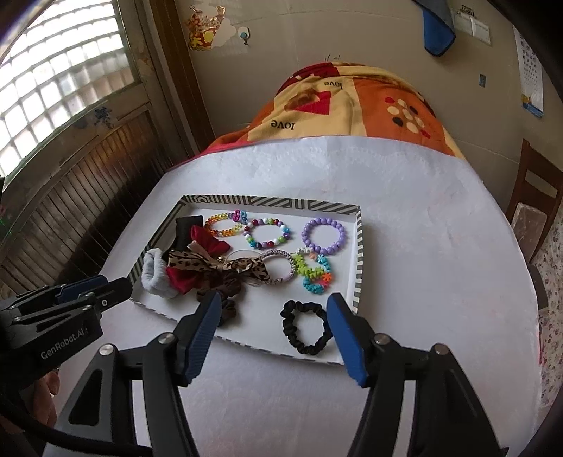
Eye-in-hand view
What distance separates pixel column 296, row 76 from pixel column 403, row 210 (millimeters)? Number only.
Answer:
509
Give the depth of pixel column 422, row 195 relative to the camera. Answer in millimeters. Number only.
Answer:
321
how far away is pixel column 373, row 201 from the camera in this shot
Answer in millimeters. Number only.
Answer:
339
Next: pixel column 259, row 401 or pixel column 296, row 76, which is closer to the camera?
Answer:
pixel column 259, row 401
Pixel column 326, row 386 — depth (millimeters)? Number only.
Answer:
190
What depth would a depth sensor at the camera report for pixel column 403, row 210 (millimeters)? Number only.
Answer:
322
